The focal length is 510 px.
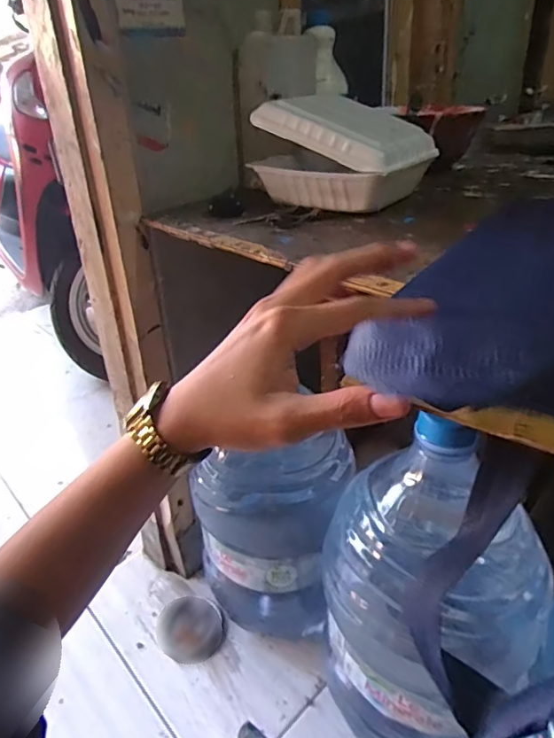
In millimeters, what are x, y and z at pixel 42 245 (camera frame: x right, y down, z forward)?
(-697, -368, 1431)

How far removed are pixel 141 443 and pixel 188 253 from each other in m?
0.408

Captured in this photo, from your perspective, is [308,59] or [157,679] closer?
[308,59]

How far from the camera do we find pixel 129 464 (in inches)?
12.39

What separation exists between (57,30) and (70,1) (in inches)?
1.47

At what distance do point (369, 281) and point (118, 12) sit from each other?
42.1 centimetres

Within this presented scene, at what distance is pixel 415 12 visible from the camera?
3.196ft

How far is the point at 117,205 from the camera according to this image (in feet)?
1.931

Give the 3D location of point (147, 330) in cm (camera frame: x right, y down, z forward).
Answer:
(-18.3, -5.5, 69.8)

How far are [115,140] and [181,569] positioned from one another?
2.375ft

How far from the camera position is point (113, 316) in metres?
0.693

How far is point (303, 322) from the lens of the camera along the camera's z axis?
0.283 m

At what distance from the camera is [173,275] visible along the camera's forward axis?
2.208 ft

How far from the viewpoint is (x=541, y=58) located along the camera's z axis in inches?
58.29

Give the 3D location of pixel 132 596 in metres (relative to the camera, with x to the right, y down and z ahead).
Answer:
(-0.252, 0.389, 0.893)

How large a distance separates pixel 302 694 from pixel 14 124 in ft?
4.648

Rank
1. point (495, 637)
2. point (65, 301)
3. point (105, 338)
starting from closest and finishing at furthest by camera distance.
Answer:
point (495, 637)
point (105, 338)
point (65, 301)

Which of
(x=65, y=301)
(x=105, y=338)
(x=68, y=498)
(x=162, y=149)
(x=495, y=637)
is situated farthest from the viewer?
(x=65, y=301)

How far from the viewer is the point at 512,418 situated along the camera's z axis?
0.239 meters

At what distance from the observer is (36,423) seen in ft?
4.419

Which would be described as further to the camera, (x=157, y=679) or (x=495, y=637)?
(x=157, y=679)

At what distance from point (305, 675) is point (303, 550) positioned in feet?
0.681

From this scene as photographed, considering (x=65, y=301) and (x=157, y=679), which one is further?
(x=65, y=301)
